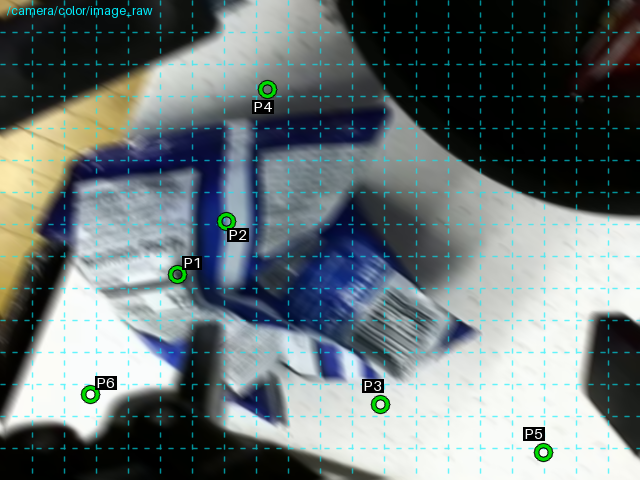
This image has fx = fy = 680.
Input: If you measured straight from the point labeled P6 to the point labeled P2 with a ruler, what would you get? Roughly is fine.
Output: About 0.13 m
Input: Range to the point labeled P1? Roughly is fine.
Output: About 0.21 m
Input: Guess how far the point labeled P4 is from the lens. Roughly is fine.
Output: About 0.26 m
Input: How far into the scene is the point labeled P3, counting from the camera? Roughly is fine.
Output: About 0.33 m
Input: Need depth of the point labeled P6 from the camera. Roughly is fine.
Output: About 0.29 m
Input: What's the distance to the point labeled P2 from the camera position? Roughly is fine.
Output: About 0.21 m
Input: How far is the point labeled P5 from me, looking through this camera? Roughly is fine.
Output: About 0.36 m
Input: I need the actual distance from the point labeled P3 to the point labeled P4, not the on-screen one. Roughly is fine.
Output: About 0.16 m
